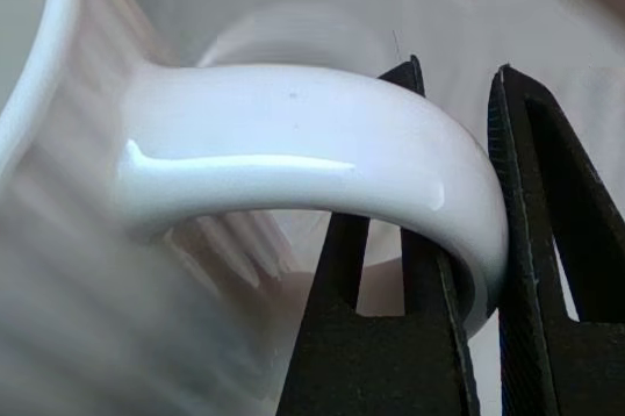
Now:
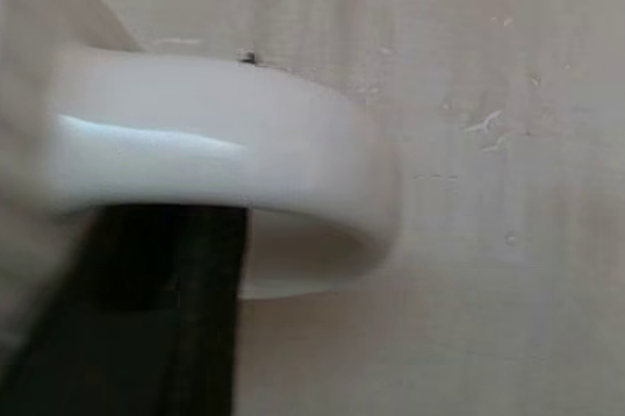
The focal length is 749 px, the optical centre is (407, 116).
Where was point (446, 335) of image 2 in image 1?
out of view
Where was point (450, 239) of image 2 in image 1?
out of view
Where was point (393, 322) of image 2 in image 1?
out of view
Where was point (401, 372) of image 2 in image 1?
out of view
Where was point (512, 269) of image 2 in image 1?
out of view
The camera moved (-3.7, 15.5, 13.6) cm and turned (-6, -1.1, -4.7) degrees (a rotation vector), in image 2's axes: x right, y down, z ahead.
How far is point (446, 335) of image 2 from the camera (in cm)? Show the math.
Match in image 1: out of view, so can't triangulate
Depth by eye ≈ 14.5 cm
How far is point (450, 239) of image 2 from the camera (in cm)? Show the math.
Match in image 1: out of view, so can't triangulate
Depth by eye ≈ 15.3 cm
